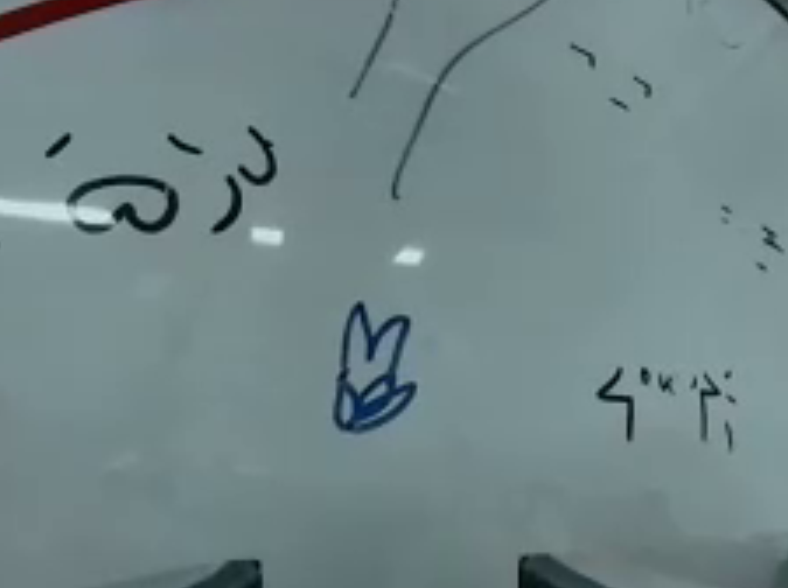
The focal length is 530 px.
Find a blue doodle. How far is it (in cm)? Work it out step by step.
Pixel: (369, 397)
Edges: (370, 427), (383, 323)
Size in pixels = sqrt((383 - 370)^2 + (427 - 323)^2) = 105 px
Physical size ≈ 3.0 cm
Distance from the camera = focal length * physical size / size in pixels = 530 * 3.0 / 105 = 15.1 cm
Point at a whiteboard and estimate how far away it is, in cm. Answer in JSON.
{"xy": [278, 162], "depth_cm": 15.7}
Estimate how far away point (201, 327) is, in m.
0.133
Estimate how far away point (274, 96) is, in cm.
16.5
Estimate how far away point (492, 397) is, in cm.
16.3
